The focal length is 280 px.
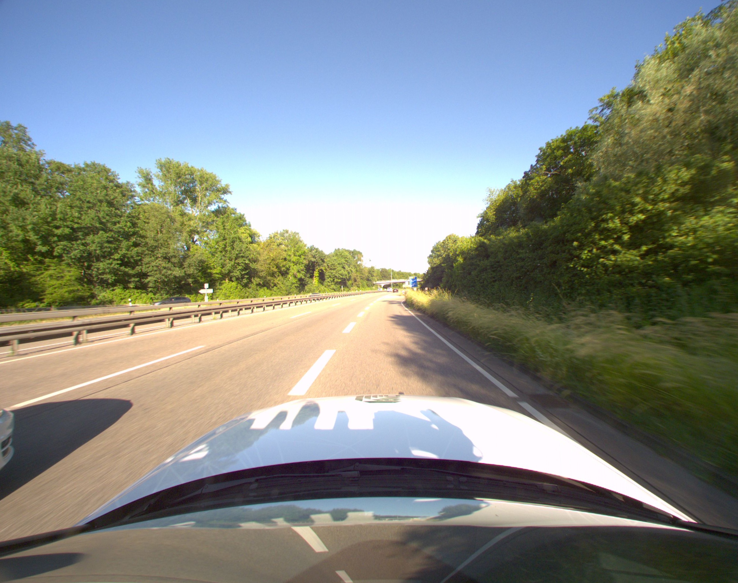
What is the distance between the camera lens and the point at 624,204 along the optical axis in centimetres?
854

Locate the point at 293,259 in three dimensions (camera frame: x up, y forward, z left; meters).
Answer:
(8.43, 77.58, 22.60)

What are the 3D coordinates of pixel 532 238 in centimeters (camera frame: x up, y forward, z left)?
(234, 1266, -724)

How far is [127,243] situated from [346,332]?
1724 inches

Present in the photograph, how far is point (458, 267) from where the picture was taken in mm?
25041

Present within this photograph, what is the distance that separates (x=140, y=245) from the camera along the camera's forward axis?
3951 cm

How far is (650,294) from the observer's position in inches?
295

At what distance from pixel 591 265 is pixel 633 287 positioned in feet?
5.65

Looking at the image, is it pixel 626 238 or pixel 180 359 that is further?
pixel 626 238

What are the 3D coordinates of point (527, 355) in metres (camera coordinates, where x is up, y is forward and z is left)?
(-1.20, 5.13, -2.85)

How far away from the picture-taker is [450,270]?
28367 millimetres

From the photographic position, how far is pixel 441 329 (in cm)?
1027

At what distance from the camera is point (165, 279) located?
4098 centimetres

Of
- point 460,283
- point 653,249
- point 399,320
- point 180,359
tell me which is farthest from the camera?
point 460,283

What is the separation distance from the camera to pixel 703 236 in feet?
20.9

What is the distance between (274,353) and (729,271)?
35.9 ft

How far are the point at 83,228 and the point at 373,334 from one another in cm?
4654

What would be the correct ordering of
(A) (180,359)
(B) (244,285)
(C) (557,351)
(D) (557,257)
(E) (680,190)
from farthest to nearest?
(B) (244,285)
(D) (557,257)
(E) (680,190)
(A) (180,359)
(C) (557,351)

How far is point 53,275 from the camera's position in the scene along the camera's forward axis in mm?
34452

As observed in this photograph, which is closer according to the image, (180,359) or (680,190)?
(180,359)

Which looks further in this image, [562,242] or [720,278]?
[562,242]

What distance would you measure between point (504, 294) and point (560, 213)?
511 centimetres

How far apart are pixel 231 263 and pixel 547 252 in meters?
54.9
